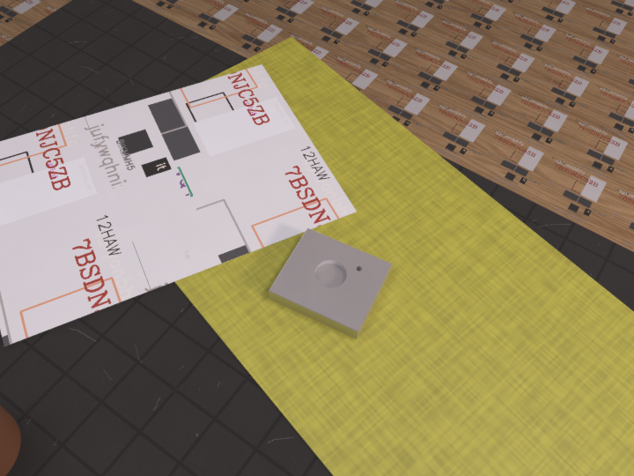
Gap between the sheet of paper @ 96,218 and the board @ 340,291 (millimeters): 6
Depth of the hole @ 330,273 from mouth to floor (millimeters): 5
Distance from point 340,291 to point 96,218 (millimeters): 219
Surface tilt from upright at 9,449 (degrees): 1
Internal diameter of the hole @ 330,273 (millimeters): 25
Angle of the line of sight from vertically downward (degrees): 34
